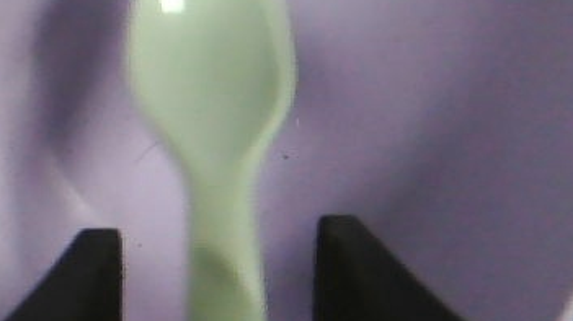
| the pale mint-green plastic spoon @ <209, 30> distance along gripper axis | 0.062 meters |
